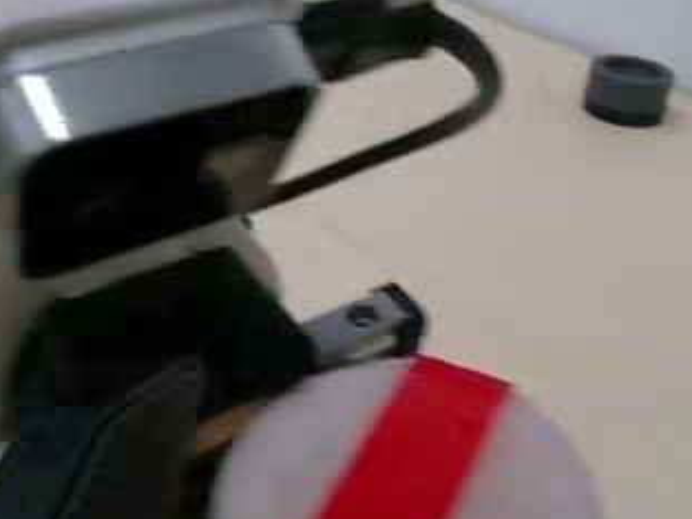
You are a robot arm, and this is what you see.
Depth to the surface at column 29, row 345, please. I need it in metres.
about 0.162 m
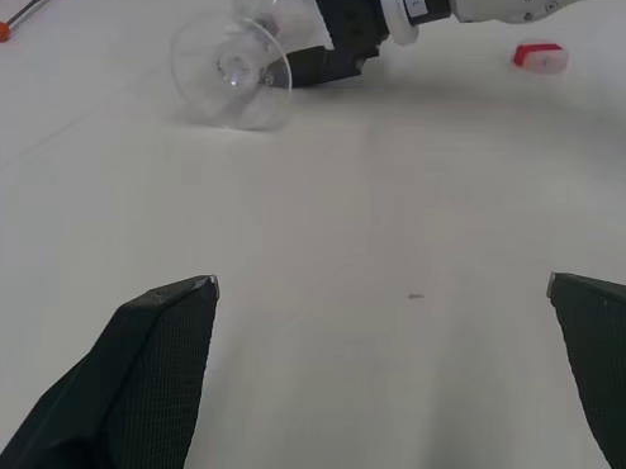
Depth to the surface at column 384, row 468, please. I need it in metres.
about 0.147 m
